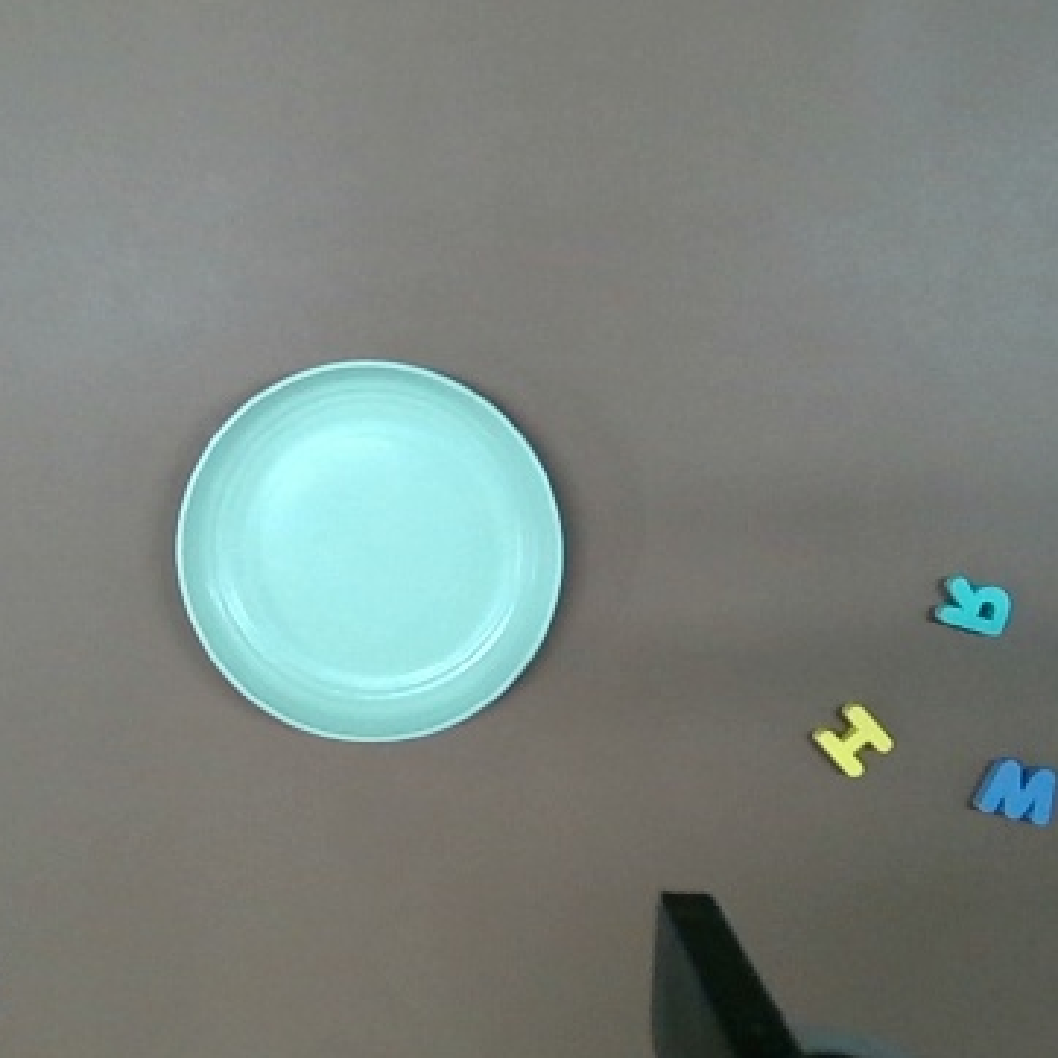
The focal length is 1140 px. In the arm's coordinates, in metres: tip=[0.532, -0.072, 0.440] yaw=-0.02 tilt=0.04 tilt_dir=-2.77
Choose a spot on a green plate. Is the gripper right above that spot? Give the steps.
Green plate: at (369, 521)
Going straight down, the gripper lands at: (411, 550)
Gap right in the image ≈ -0.022 m
Gap up in the image ≈ 0.016 m
Image right, in the arm's axes = (cos(yaw), sin(yaw)) = (cos(-0.02), sin(-0.02)) = (1.000, -0.020)
Image up, in the arm's axes = (-sin(yaw), cos(yaw)) = (0.020, 1.000)
Move = gap right × image right + gap up × image up = -0.022 × (1.000, -0.020) + 0.016 × (0.020, 1.000) = (-0.022, 0.016) m
Goal = tip + move = (0.532, -0.072) + (-0.022, 0.016) = (0.510, -0.056) m
Distance to move = √((-0.022)² + 0.016²) = 0.027 m
Lined up (within 0.02 m)? 0.027 ≥ 0.02, so no
